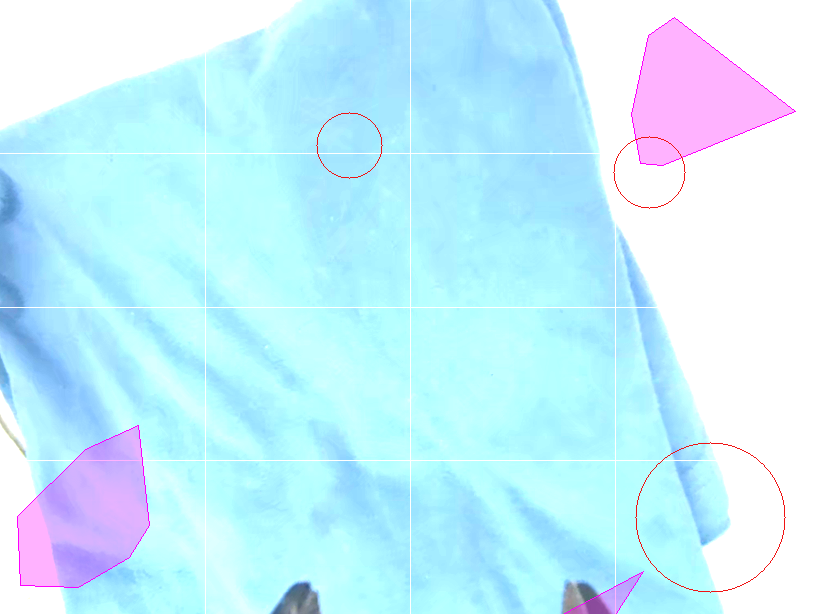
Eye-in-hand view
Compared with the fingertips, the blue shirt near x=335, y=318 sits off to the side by 4.2 centimetres left.
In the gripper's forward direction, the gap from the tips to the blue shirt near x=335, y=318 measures 10.0 centimetres.
